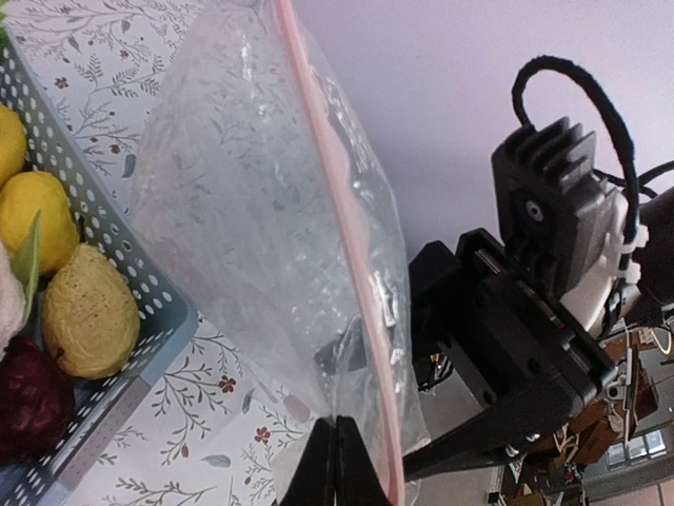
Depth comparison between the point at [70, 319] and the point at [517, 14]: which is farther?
the point at [517, 14]

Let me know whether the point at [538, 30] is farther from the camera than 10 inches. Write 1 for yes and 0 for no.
1

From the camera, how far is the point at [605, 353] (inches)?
4.6 inches

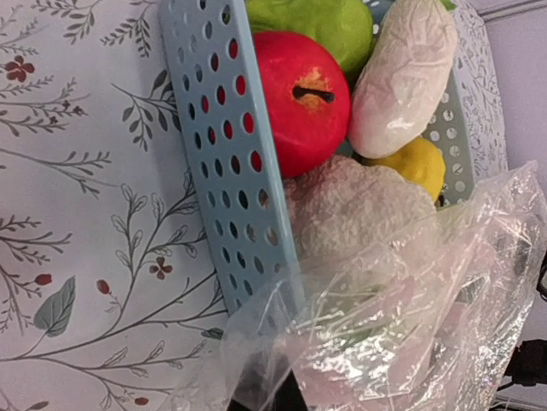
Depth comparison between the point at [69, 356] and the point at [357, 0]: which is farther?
the point at [357, 0]

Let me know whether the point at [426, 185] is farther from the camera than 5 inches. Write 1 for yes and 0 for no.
1

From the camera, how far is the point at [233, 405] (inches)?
2.6 inches

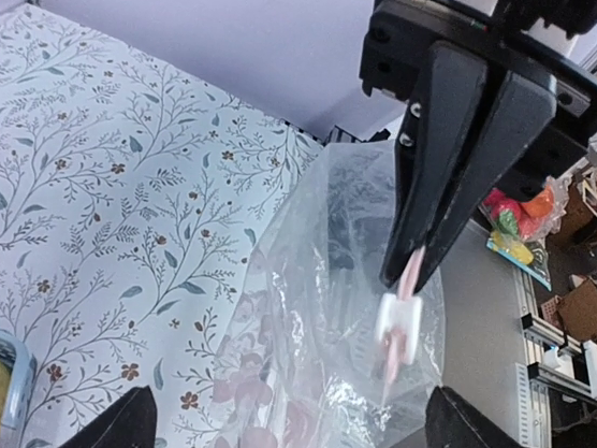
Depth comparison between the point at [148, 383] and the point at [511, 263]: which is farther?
the point at [511, 263]

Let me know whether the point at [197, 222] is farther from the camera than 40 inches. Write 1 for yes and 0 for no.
0

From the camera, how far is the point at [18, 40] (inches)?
17.9 inches

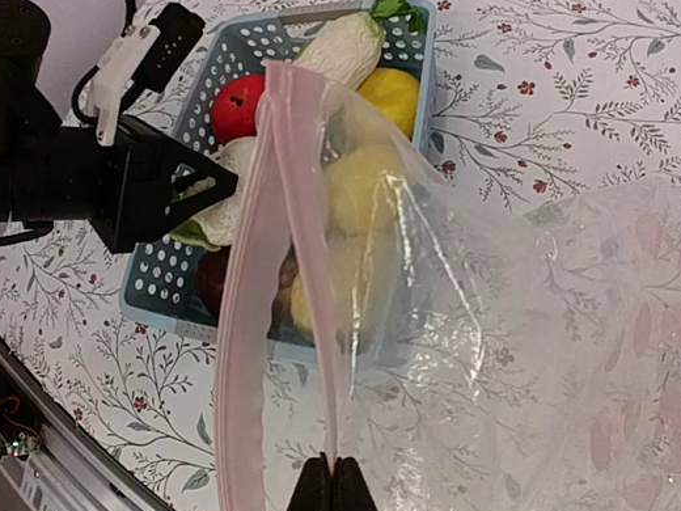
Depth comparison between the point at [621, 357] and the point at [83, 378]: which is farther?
the point at [83, 378]

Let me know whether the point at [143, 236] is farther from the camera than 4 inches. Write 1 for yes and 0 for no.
1

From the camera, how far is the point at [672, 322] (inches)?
10.4 inches

